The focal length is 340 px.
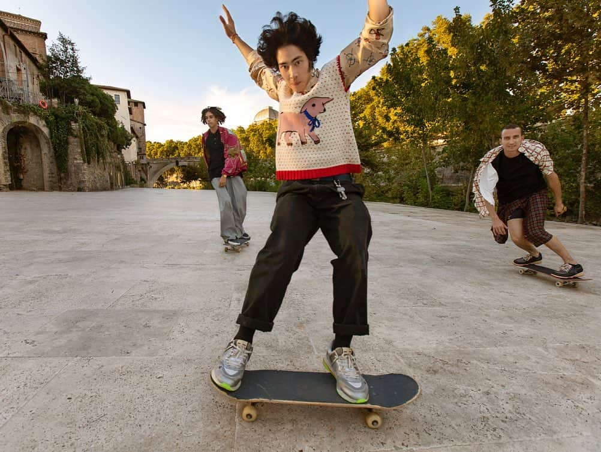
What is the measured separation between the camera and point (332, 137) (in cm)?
181

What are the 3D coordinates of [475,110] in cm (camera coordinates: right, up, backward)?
(635, 418, -1227)

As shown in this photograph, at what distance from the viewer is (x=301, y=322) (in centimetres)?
250

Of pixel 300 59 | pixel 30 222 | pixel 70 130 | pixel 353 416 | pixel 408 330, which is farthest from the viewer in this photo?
pixel 70 130

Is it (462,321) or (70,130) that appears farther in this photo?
(70,130)

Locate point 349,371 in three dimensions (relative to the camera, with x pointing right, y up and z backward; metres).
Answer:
(0.23, -0.67, -1.57)

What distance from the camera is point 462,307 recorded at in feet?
9.46

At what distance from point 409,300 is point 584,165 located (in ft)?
39.4

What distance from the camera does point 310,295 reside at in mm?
3141

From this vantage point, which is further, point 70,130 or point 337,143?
point 70,130

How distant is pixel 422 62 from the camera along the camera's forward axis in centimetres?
2264

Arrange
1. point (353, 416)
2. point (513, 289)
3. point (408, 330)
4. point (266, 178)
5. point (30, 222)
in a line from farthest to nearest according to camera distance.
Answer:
point (266, 178) > point (30, 222) > point (513, 289) > point (408, 330) > point (353, 416)

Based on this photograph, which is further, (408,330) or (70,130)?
(70,130)

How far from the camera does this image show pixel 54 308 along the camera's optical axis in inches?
105

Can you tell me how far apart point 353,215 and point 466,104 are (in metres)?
13.1

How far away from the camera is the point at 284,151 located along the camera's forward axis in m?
1.89

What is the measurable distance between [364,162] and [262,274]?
2357 cm

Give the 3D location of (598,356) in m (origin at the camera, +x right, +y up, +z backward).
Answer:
(1.83, -0.80, -2.07)

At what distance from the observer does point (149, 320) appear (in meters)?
2.46

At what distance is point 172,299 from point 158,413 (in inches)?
59.9

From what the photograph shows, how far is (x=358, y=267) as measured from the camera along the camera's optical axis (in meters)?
1.57

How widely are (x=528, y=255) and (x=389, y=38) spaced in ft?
11.8

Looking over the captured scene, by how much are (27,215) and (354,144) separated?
10516mm
